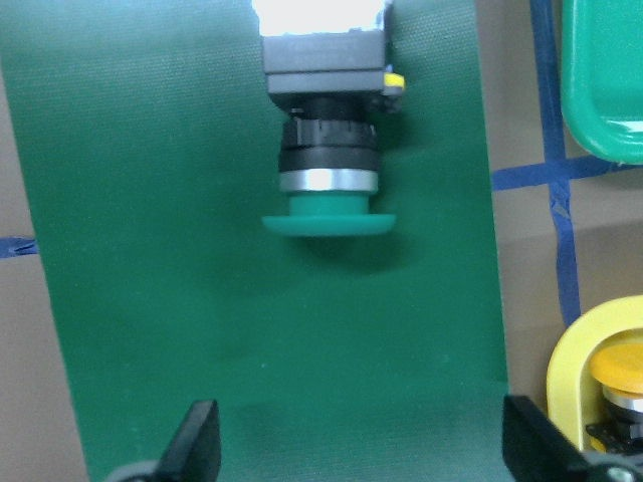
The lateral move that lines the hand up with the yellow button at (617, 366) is 12 cm to the right.
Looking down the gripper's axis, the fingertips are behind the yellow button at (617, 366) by 5 cm.
